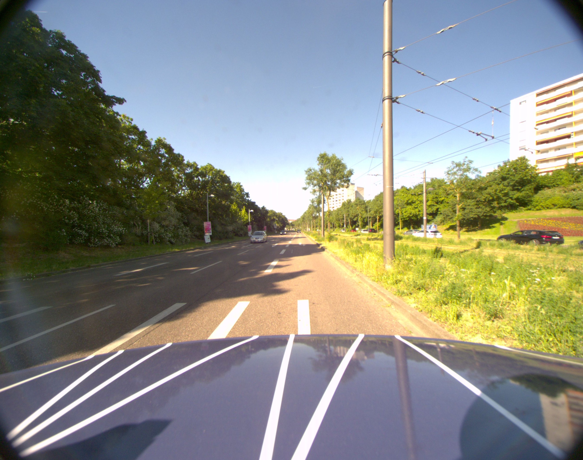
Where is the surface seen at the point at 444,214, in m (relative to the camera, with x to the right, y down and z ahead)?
(27.79, -3.25, 37.54)

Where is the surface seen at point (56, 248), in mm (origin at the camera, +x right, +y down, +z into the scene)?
(-13446, 928, 11661)

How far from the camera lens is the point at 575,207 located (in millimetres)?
31044

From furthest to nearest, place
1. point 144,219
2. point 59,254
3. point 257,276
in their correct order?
1. point 144,219
2. point 59,254
3. point 257,276

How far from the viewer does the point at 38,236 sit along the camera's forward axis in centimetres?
1180

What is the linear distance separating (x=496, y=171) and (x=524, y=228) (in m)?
12.4

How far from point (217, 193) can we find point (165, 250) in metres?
15.8

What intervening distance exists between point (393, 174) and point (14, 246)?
724 inches

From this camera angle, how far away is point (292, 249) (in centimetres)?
1712

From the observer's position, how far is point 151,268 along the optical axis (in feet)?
33.3

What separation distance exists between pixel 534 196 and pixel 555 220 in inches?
271

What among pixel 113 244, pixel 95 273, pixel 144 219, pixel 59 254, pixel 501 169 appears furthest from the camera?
pixel 501 169

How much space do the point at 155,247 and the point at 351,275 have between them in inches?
719

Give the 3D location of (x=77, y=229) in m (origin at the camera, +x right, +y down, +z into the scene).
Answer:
(-14.35, -0.16, 13.67)

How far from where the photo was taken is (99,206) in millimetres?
16207

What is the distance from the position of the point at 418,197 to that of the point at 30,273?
57583 millimetres

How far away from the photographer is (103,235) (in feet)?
46.9

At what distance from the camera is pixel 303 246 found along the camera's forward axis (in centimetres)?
1950

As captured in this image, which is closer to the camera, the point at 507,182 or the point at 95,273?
the point at 95,273

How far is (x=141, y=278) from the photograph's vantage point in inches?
309

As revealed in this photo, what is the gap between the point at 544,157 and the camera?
58.0 metres

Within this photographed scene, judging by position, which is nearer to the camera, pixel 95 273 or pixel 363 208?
pixel 95 273
